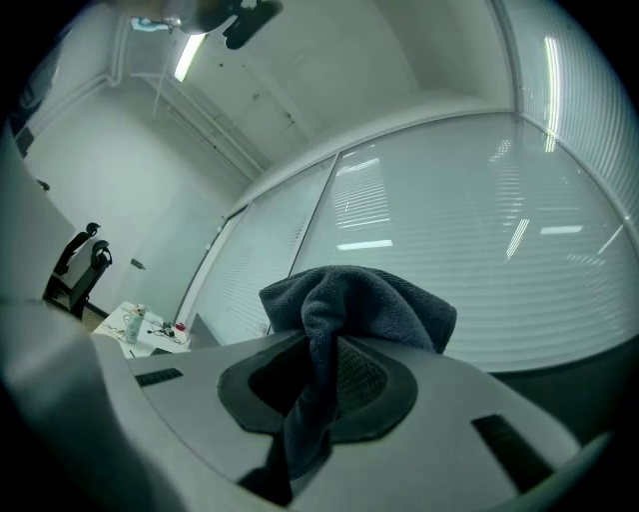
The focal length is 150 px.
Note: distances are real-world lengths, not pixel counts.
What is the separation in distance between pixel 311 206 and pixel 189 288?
237.0cm

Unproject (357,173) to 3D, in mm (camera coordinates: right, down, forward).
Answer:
(199, -428, 740)

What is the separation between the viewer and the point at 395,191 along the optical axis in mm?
520

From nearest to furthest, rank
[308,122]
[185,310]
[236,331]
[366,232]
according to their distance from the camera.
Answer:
[366,232] → [236,331] → [185,310] → [308,122]

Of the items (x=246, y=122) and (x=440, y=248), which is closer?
(x=440, y=248)

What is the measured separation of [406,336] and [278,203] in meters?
1.248

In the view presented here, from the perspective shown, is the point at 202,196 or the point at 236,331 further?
the point at 202,196

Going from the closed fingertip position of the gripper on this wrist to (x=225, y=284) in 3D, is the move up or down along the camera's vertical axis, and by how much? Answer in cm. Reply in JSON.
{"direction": "down", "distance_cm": 16.7}

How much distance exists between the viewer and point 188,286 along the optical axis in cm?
187.7

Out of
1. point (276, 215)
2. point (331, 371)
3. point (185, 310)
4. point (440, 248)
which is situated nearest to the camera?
point (331, 371)

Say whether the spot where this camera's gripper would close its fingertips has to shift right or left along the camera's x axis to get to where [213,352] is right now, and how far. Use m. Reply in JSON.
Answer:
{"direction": "left", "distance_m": 0.044}

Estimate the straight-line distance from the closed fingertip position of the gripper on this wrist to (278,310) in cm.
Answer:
2.7

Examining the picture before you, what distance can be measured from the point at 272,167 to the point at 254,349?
2956 millimetres

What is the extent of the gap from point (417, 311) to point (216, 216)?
3094 mm

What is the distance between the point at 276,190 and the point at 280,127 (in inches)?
63.34

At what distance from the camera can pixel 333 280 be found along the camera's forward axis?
0.310ft

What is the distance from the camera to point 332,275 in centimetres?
9.6

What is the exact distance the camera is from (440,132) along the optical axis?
543 millimetres

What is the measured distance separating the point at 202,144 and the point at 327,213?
134.73 inches

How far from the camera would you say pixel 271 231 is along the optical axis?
3.124 feet

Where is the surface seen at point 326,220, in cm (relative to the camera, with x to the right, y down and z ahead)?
(2.8, -14.9, 66.7)

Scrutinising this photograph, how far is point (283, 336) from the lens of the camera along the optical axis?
0.089 metres

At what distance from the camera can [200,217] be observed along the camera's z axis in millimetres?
2152

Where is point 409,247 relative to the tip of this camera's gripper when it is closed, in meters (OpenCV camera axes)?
(0.255, -0.070, 0.279)

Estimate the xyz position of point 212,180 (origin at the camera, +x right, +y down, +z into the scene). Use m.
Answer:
(-2.068, -1.391, 2.340)

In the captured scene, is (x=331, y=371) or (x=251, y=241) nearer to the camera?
(x=331, y=371)

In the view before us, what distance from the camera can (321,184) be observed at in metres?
0.878
